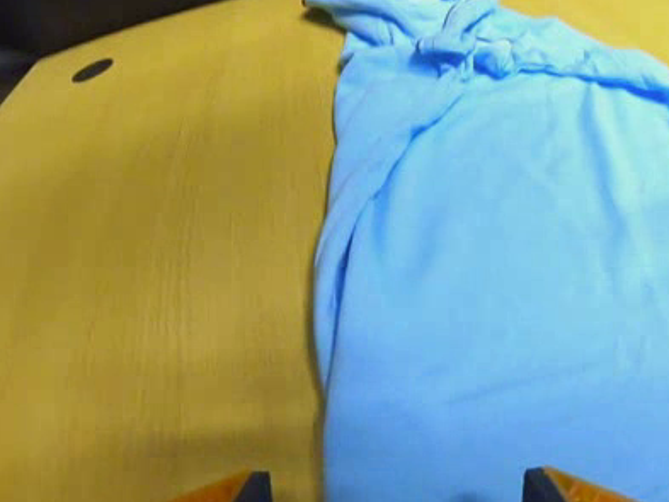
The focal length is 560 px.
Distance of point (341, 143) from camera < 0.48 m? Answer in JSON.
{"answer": true}

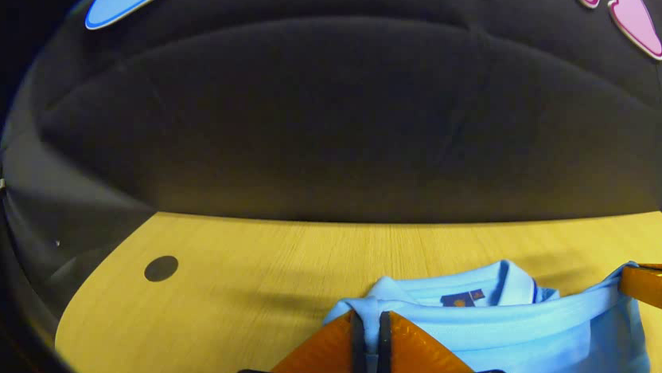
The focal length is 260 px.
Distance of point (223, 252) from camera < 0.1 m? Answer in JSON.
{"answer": false}

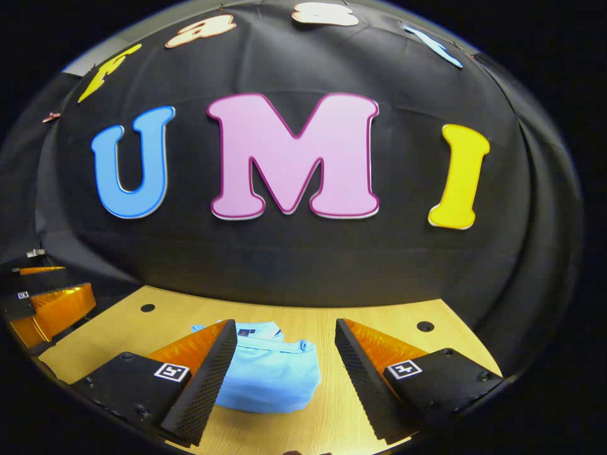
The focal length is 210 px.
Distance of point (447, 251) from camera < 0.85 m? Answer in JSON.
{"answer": true}

